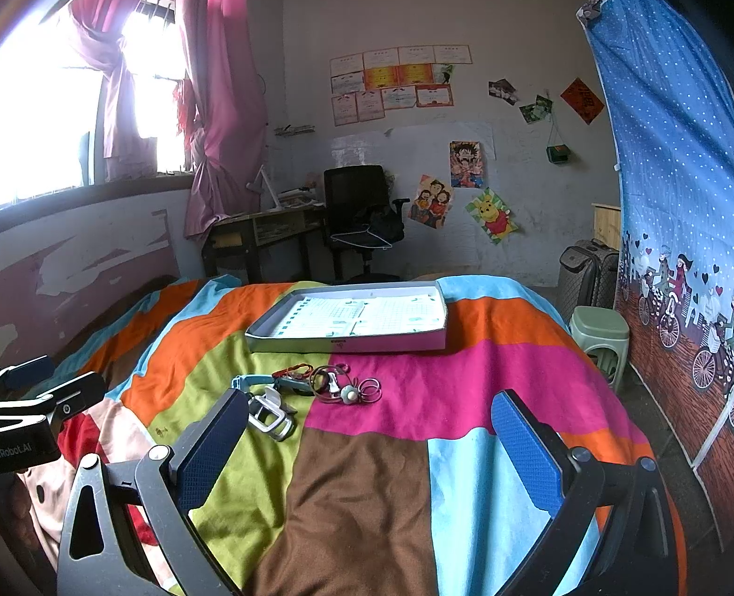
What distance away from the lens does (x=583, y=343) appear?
2.614ft

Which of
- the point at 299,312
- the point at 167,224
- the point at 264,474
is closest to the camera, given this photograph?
the point at 264,474

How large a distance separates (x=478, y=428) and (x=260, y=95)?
219.2cm

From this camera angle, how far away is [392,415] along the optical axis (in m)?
0.322

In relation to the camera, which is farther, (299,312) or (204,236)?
(204,236)

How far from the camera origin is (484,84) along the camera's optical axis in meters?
1.639

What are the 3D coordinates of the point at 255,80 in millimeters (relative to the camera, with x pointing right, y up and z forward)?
(-764, 1518, 1457)

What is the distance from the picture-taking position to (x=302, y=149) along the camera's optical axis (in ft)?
7.163

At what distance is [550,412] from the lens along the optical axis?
0.271 m

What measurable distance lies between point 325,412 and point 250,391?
0.131 m

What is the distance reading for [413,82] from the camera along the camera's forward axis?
177.8cm

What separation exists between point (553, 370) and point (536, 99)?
2.321 metres

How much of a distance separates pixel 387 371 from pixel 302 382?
0.399ft

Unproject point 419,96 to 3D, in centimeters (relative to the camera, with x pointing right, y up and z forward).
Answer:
(40.8, 157.2, 181.4)

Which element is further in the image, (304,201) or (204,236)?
(304,201)

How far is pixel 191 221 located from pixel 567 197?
100.38 inches

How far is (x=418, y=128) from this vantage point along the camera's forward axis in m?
1.919

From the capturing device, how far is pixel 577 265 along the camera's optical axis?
1.032m

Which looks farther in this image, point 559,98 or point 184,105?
point 559,98

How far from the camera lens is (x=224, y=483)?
230 millimetres

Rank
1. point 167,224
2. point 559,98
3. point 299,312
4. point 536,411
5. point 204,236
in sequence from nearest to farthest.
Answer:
point 536,411 < point 299,312 < point 167,224 < point 204,236 < point 559,98

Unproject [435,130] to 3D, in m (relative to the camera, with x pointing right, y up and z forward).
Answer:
(0.519, 1.286, 1.890)

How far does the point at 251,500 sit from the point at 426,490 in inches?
6.76
